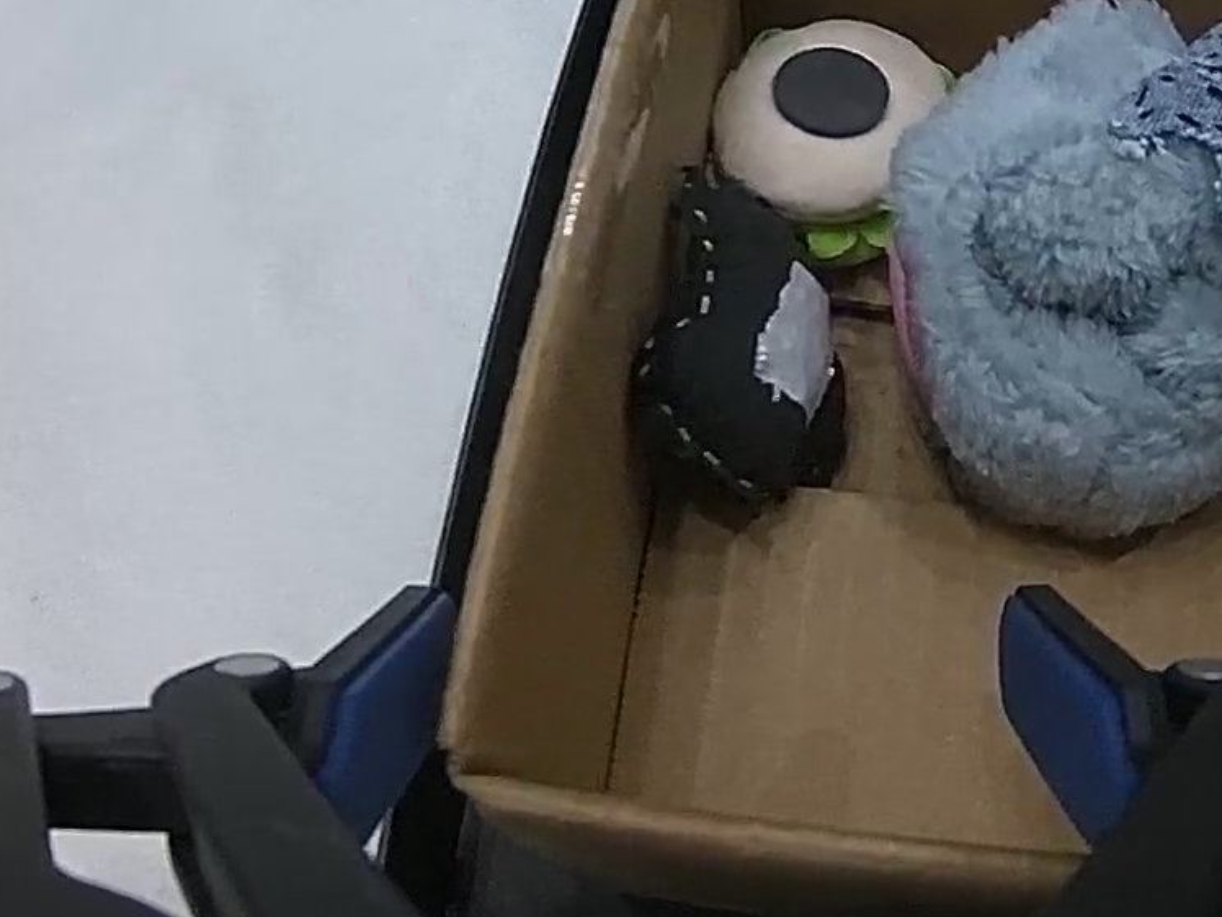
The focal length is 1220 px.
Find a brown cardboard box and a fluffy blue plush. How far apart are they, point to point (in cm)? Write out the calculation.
Brown cardboard box: at (760, 715), depth ~ 21.3 cm
Fluffy blue plush: at (1105, 368), depth ~ 19.3 cm
Offset in the image plane ~ 8.5 cm
Depth offset = 21.3 - 19.3 = 2.0 cm
Total distance = sqrt(offset in the image plane**2 + depth offset**2) = sqrt(8.5**2 + 2.0**2) = 8.7 cm
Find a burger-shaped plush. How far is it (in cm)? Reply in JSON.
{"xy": [814, 110], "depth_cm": 24.2}
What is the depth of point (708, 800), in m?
0.207
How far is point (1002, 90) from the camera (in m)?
0.204
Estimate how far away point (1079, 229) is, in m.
0.189
